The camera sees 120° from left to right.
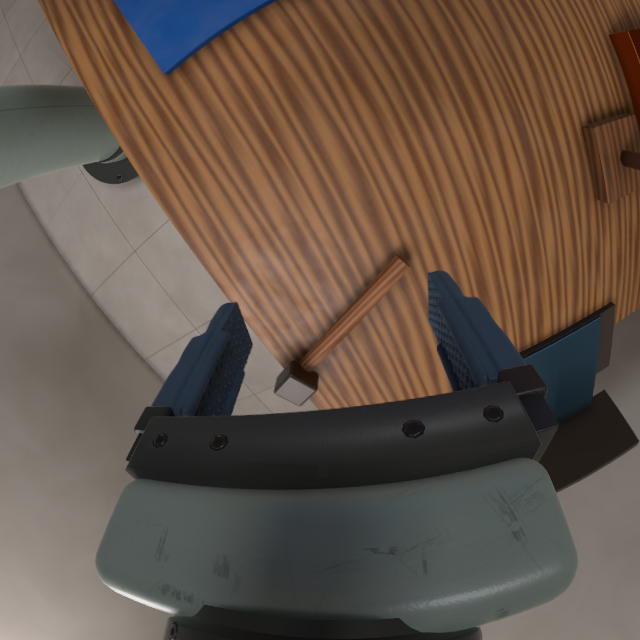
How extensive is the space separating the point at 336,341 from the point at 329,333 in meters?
0.013

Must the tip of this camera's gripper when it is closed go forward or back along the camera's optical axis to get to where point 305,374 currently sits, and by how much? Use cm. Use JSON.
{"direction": "forward", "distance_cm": 24.0}

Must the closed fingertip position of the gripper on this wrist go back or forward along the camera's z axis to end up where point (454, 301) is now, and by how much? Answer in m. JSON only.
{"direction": "back", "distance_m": 0.041}

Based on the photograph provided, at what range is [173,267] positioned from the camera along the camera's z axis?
1.157 m

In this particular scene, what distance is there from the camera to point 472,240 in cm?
31.5

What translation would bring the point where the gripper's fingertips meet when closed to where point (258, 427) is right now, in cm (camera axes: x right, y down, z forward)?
(-2.1, 2.9, -8.7)

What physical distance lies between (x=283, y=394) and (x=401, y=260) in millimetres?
224

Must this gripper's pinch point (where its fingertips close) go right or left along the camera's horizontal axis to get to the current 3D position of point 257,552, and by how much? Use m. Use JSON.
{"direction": "left", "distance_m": 0.018}

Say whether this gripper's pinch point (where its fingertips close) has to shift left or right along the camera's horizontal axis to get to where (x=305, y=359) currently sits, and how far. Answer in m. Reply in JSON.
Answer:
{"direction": "left", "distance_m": 0.026}

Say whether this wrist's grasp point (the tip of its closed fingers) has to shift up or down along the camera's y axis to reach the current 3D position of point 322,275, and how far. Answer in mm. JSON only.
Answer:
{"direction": "up", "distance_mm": 46}

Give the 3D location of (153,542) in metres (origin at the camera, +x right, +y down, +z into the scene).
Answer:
(-0.032, 0.043, 0.042)

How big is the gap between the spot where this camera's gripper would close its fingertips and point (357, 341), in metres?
0.249

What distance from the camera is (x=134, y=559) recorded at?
0.038 metres

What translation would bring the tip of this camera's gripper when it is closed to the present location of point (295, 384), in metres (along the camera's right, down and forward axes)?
(-0.038, 0.087, 0.228)

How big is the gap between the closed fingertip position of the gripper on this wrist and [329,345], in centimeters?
22.6

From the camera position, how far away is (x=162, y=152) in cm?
27.6

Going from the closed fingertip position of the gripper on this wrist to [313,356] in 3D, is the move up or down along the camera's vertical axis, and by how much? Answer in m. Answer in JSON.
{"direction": "down", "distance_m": 0.051}

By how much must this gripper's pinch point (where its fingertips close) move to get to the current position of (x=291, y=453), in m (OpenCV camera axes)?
(-0.013, 0.032, -0.095)

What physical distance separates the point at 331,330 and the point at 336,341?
0.015 metres

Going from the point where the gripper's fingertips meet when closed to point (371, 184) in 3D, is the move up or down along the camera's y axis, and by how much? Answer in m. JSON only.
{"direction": "up", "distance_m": 0.135}
